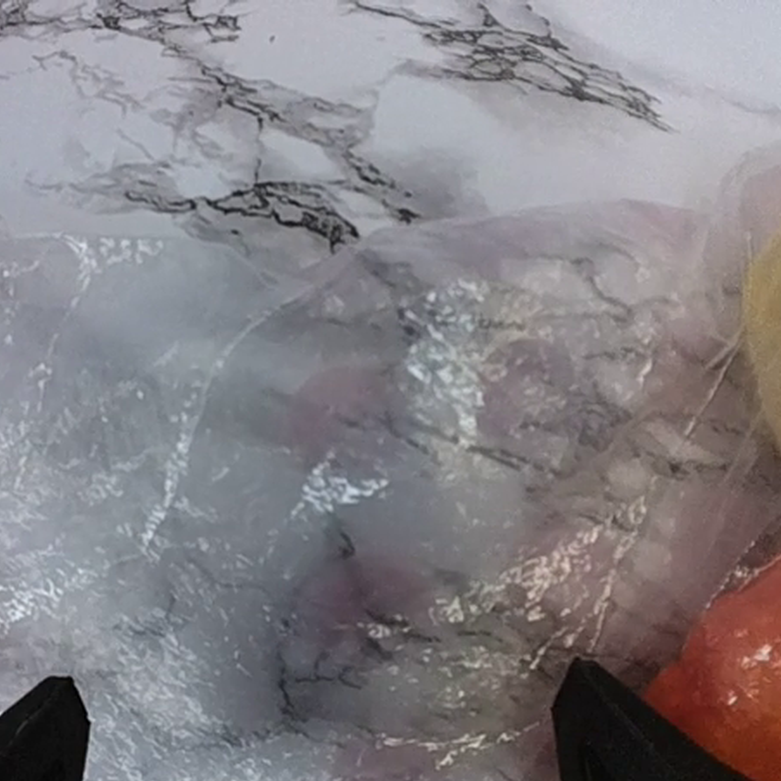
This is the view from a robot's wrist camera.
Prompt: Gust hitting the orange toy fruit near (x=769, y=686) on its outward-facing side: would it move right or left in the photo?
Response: left

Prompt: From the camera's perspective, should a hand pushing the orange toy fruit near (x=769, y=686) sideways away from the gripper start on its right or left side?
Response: left

